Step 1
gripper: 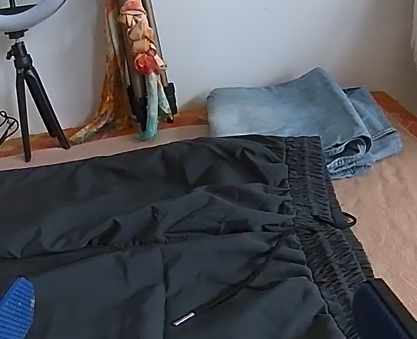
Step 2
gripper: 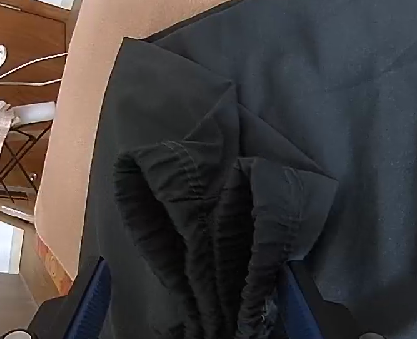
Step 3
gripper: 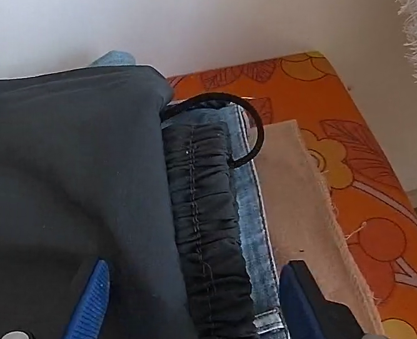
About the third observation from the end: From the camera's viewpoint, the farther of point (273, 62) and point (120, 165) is point (273, 62).
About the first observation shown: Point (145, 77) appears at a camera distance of twenty-five inches.
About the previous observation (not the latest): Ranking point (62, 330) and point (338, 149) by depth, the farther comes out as point (338, 149).
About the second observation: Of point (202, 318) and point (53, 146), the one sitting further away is point (53, 146).
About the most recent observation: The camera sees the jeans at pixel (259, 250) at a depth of eight inches.
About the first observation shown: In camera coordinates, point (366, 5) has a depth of twenty-seven inches.
